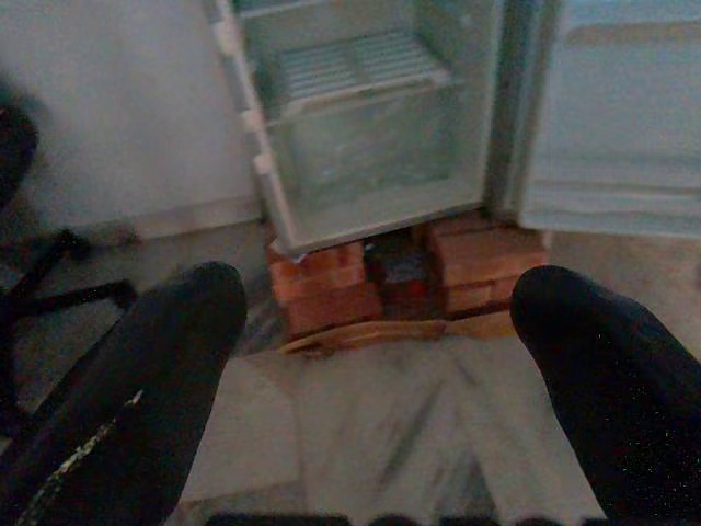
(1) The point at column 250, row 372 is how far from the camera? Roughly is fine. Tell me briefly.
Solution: 989 mm from the camera.
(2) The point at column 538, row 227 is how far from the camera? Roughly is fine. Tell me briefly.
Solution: 794 mm from the camera.
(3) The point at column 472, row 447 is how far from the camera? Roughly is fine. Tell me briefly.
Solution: 822 mm from the camera.
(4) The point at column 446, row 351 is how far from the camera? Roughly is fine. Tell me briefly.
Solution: 960 mm from the camera.
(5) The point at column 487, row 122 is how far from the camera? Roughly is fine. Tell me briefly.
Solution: 774 mm from the camera.
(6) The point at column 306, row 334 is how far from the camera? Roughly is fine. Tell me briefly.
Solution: 968 mm from the camera.
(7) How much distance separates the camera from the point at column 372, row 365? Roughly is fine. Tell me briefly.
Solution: 960 mm, roughly.
